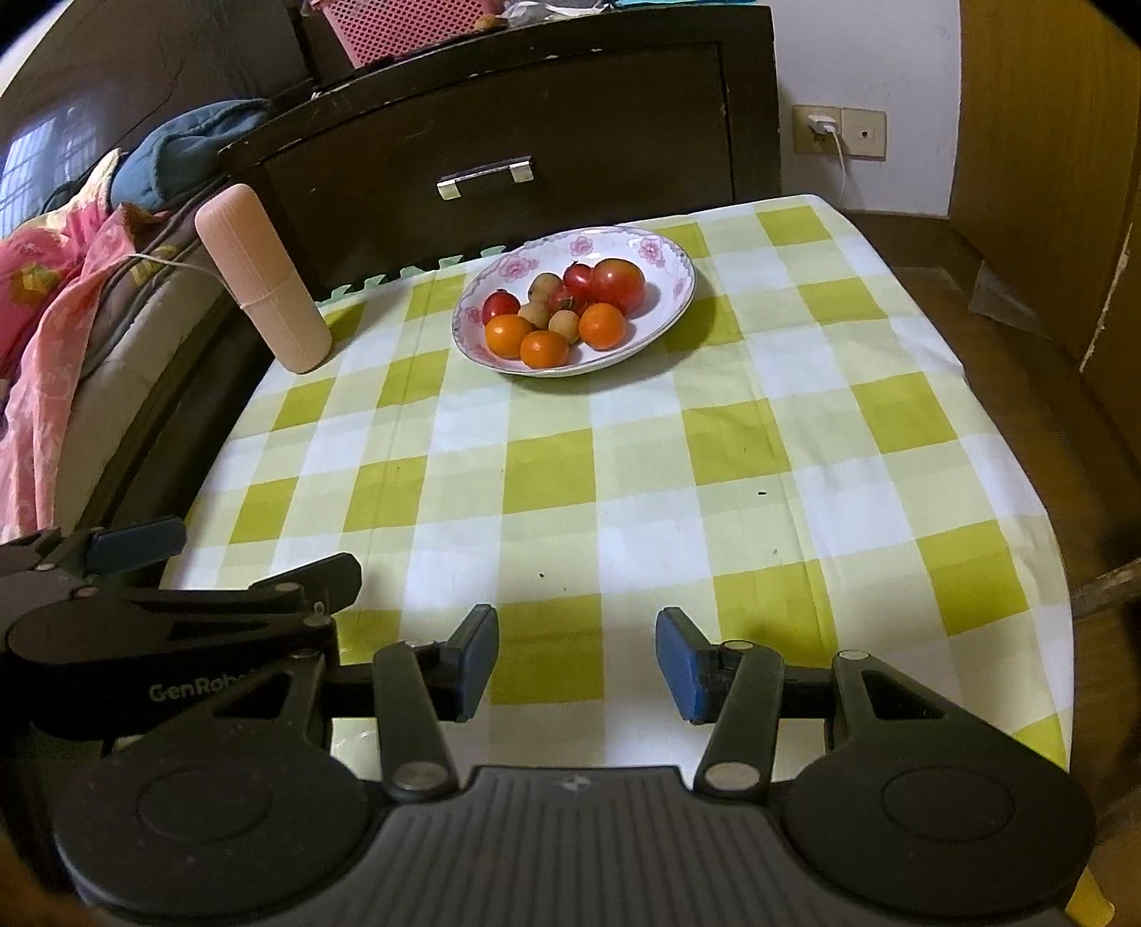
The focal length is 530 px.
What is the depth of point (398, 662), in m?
0.090
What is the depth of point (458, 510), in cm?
32.3
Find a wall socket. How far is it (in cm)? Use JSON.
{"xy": [861, 127], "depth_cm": 63.8}
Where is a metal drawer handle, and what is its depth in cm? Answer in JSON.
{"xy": [520, 172], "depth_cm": 41.8}
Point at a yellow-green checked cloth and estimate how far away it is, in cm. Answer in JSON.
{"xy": [794, 471], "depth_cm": 28.4}
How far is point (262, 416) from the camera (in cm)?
43.1
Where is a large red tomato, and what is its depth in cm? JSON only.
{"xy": [615, 281], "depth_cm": 35.5}
